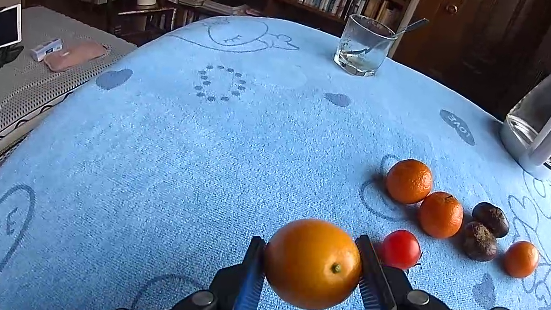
If the camera fired its flash, would the cherry tomato located at (400, 248) catch less of that light than the big orange located at (311, 261)?
a. yes
b. no
a
Would sliding the cherry tomato located at (400, 248) a little leftward in the image bring it nearer to the big orange located at (311, 261)?
a. no
b. yes
b
If the big orange located at (311, 261) is going to bump into the cherry tomato located at (400, 248) by moving sideways, it has to move which way in the picture, right or left?
a. right
b. left
a
